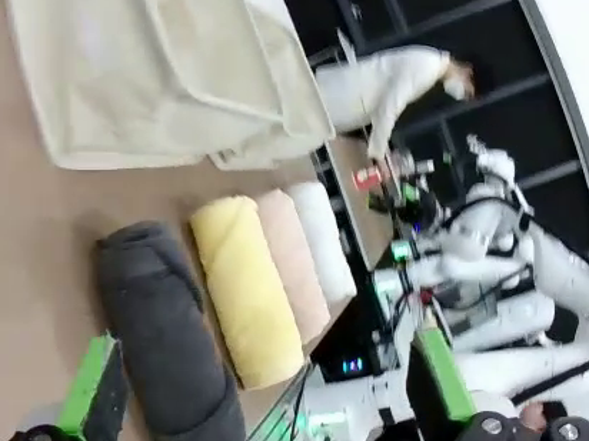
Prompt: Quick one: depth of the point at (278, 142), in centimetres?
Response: Around 71.0 cm.

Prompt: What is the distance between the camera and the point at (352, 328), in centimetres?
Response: Around 218.2 cm.

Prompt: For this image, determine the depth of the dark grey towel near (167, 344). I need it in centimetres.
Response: Around 37.9 cm.

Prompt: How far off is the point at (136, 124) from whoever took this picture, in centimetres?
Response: Around 38.7 cm.

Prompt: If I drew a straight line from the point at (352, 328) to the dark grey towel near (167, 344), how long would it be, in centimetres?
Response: Around 187.2 cm.

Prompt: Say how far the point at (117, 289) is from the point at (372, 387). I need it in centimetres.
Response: Around 78.8 cm.

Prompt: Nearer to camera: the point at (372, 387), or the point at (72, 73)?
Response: The point at (72, 73).

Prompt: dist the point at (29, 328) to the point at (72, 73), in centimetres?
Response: Around 20.3 cm.

